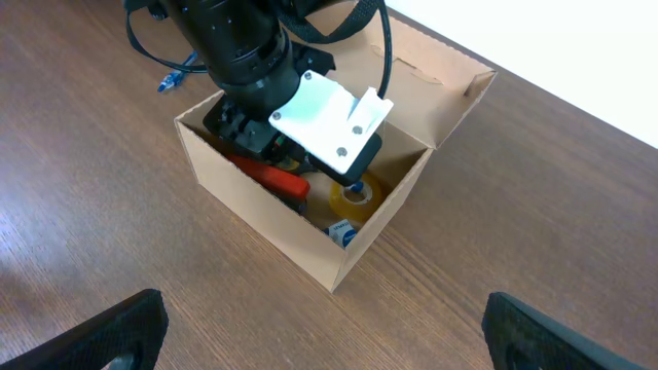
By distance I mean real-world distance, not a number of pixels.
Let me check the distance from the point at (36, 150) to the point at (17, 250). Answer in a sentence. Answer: distance from the point at (36, 150) to the point at (17, 250) is roughly 126 mm
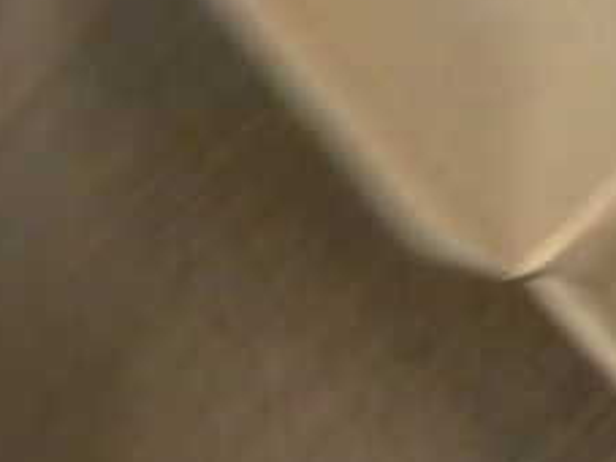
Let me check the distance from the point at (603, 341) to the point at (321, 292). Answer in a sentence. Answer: distance from the point at (603, 341) to the point at (321, 292) is roughly 150 mm
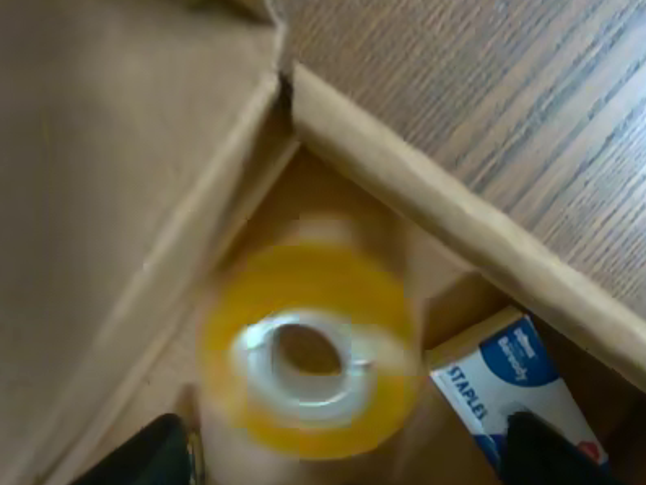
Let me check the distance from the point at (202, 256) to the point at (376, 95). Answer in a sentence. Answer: distance from the point at (202, 256) to the point at (376, 95) is roughly 66 mm
